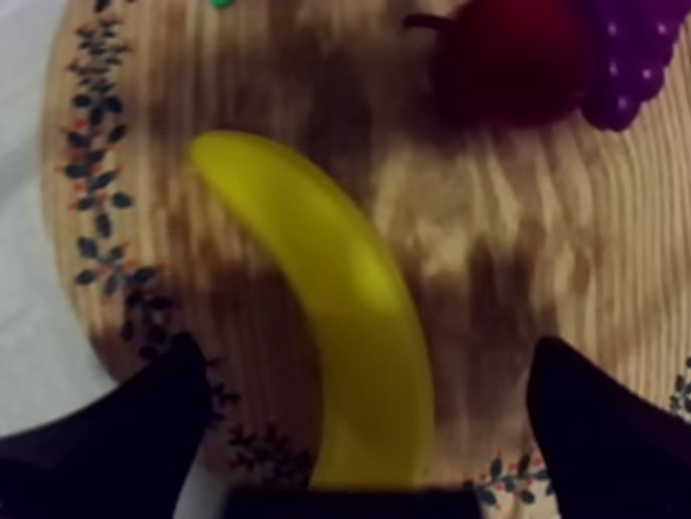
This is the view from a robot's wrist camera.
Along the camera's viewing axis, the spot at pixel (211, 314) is 6.7 inches out.
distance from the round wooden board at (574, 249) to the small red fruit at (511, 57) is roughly 3.0 inches
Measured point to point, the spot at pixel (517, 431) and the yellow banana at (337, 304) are 3.4 inches apart.
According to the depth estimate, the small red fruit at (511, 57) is 5.7 inches from the camera.
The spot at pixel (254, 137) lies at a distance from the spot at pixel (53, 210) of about 3.0 inches.
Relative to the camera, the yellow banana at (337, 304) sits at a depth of 5.8 inches.
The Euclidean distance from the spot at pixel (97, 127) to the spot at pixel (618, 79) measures 6.9 inches.
